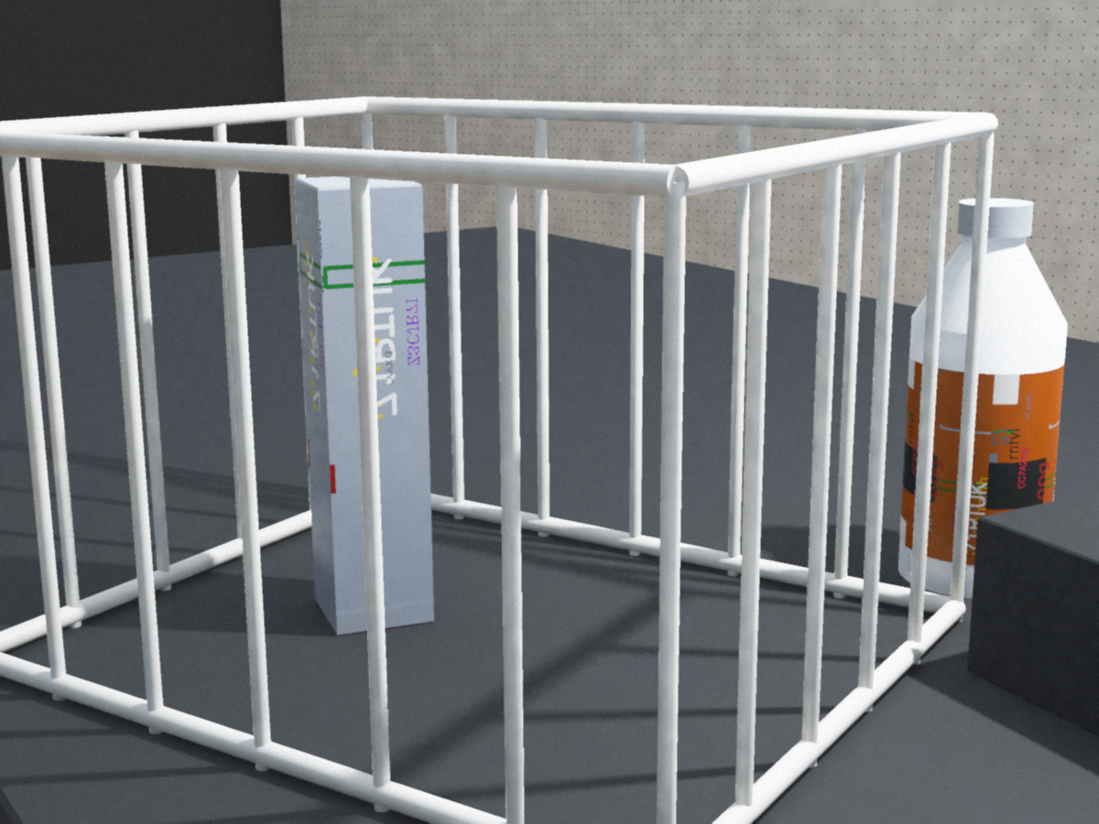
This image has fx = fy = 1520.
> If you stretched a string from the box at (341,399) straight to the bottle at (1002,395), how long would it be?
Roughly 27.0 centimeters.
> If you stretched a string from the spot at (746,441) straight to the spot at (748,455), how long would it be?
Roughly 0.4 centimeters.
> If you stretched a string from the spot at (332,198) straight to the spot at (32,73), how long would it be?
Roughly 357.5 centimeters.
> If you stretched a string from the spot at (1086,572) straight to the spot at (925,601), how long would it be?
Roughly 11.5 centimeters.
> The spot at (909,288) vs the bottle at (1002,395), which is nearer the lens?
The bottle at (1002,395).
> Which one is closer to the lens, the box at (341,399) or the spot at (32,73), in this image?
The box at (341,399).
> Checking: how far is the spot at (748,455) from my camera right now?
Roughly 43.4 centimeters.
